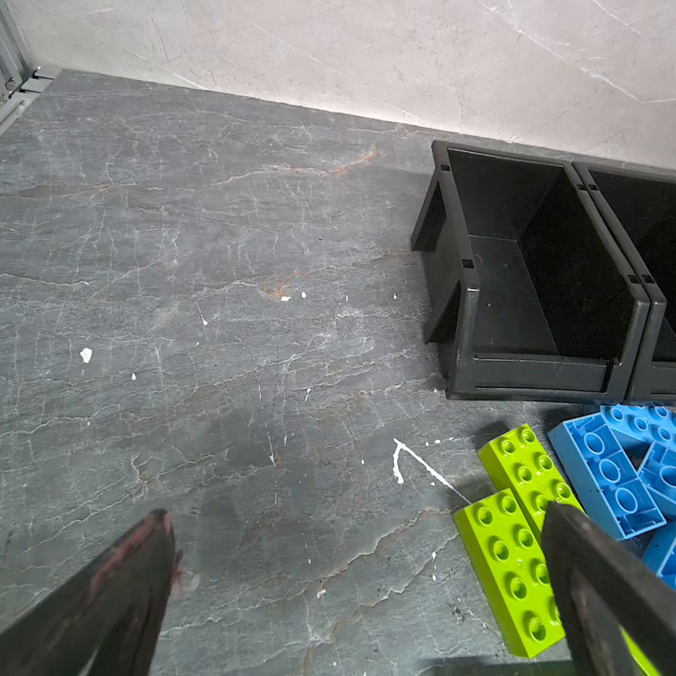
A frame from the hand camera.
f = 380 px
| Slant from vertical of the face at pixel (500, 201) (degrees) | 4 |
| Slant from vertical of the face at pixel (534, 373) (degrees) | 36 |
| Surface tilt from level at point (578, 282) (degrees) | 89 |
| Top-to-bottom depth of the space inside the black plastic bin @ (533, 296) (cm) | 7.6 |
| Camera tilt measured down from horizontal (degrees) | 56 |
